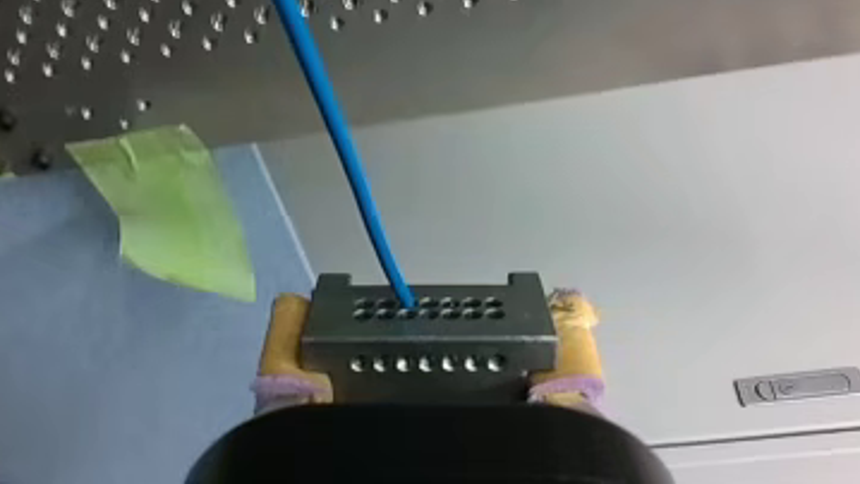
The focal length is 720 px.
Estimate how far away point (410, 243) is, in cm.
48.3
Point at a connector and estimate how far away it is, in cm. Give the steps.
Location: (427, 334)
Opposite edges: (300, 337), (554, 337)
Span in the image = 554 − 300 = 254 px
Real span ≈ 4.0 cm
Distance = focal length × real span / span in the image = 720 × 4.0 / 254 = 11.3 cm
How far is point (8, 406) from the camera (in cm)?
58.5
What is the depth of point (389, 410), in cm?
8.5
